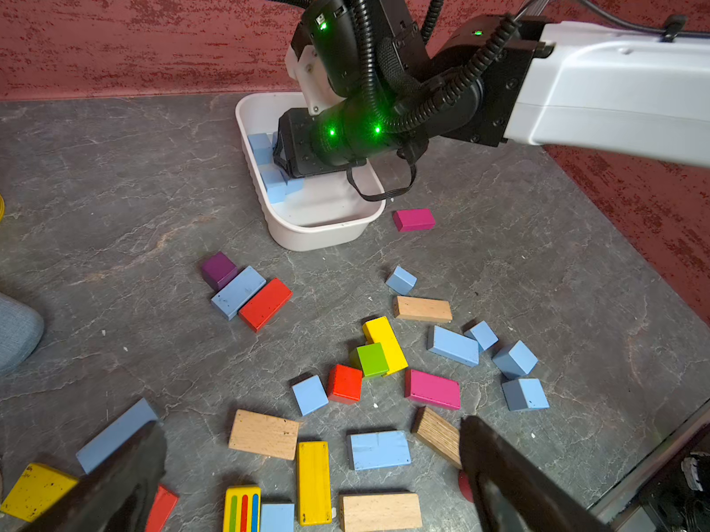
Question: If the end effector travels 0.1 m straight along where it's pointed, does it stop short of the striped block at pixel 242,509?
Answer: nope

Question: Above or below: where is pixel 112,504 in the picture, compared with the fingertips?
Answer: below

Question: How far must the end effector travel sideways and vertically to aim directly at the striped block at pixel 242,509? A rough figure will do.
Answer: left: 0.06 m, then down: 0.19 m

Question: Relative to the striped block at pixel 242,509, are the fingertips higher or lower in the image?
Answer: higher

